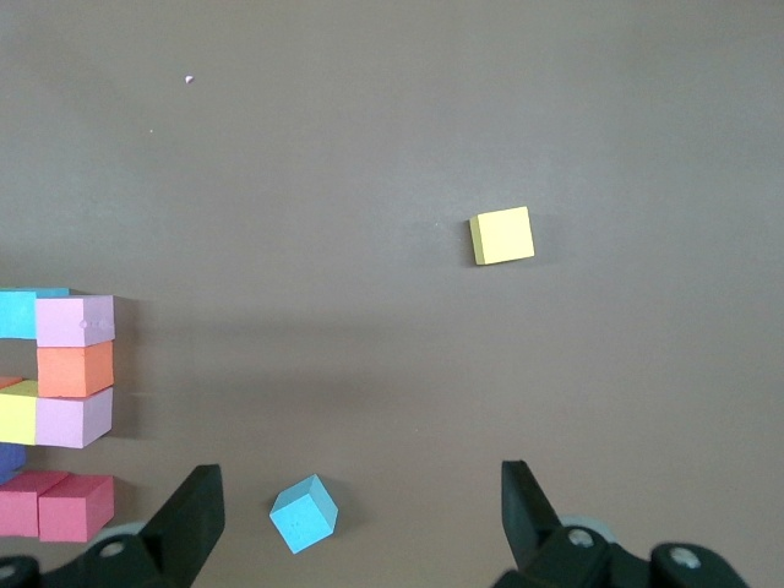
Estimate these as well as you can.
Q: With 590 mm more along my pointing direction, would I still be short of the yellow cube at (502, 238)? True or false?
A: False.
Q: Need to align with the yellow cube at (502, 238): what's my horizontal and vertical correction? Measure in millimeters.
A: Right: 139 mm, then up: 81 mm.
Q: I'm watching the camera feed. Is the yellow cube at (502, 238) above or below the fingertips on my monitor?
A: Above.
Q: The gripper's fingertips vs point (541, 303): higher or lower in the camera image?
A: Lower.
